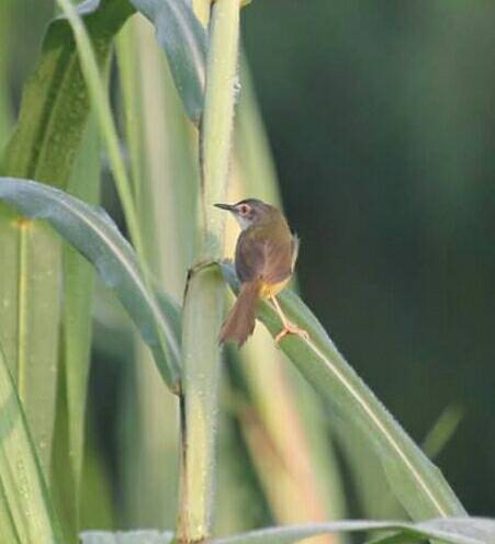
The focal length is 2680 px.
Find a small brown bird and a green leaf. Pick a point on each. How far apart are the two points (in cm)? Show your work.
Small brown bird: pixel (260, 267), depth: about 186.0 cm
Green leaf: pixel (75, 347), depth: about 188.8 cm
Offset in the image plane: about 14.2 cm
Depth offset = 188.8 - 186.0 = 2.8 cm
Total distance = sqrt(offset in the image plane^2 + depth offset^2) = sqrt(14.2^2 + 2.8^2) = 14.5 cm
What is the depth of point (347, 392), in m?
1.691
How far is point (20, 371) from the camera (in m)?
1.895
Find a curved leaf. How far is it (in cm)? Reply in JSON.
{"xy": [360, 409], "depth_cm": 169.5}
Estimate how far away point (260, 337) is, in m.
2.411
